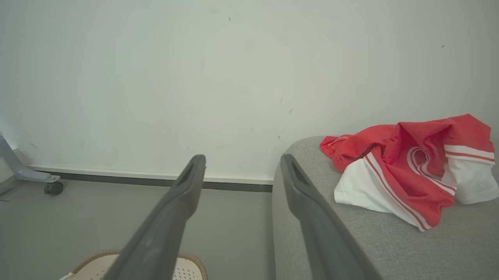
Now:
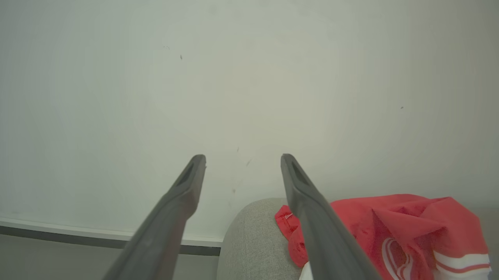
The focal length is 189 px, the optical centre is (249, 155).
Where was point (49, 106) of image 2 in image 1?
[127, 78]
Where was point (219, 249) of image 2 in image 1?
[271, 186]
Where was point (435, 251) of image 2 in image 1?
[445, 144]
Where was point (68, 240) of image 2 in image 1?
[152, 184]
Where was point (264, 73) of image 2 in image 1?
[304, 23]
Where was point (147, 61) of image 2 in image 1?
[200, 27]
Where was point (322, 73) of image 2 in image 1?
[360, 15]
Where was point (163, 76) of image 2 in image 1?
[215, 39]
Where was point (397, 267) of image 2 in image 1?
[418, 165]
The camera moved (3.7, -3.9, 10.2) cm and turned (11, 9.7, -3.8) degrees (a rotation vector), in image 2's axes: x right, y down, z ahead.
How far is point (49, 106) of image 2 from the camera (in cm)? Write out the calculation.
Same point in image 1: (127, 78)
Lens distortion: too large to triangulate
Depth by eye ≈ 44.8 cm
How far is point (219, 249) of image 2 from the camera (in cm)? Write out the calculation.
Same point in image 1: (271, 186)
Lens distortion: small
Without the rotation = (271, 186) rotated by (-11, -9.7, 3.8) degrees = (236, 225)
Disparity in y = 225 - 249 = -24 px
Pixels from centre = 225 - 155 = 70 px
Depth = (focal length × move down - pixels from centre × move ahead) / disparity = (189 × (-3.9) - 70 × 10.2) / (-24) = (-737.1 - 714) / (-24) = -1451.1 / (-24) = 60.5 cm
